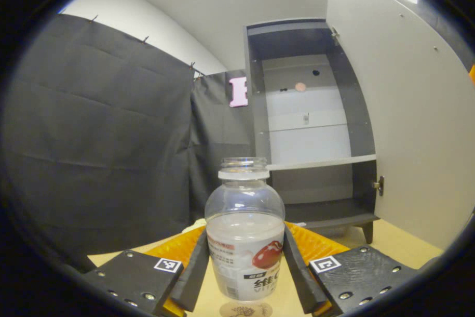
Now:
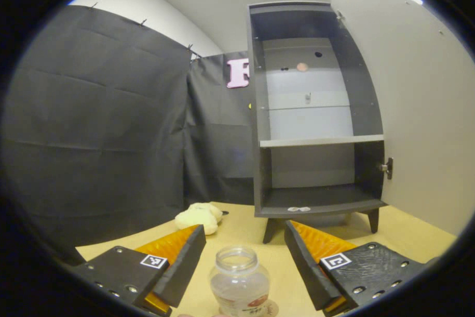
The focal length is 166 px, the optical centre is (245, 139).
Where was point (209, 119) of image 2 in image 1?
[213, 139]
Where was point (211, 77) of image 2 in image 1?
[213, 96]
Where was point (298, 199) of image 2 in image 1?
[298, 214]
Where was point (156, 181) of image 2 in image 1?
[163, 198]
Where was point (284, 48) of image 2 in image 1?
[282, 68]
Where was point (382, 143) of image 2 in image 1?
[374, 162]
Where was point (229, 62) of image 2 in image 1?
[231, 80]
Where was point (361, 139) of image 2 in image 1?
[357, 160]
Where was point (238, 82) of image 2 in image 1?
[240, 101]
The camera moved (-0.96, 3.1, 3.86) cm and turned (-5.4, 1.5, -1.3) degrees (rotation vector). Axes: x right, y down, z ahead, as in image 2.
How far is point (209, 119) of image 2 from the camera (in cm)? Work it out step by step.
Same point in image 1: (213, 139)
Lens distortion: small
Corrected for the turn = (213, 139) rotated by (5.4, -1.5, 1.3) degrees = (208, 122)
Disparity in y = 122 - 119 = 3 px, too small to triangulate
Depth ≈ 115.5 cm
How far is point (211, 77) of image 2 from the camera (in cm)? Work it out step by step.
Same point in image 1: (213, 96)
Lens distortion: too large to triangulate
Depth ≈ 128.3 cm
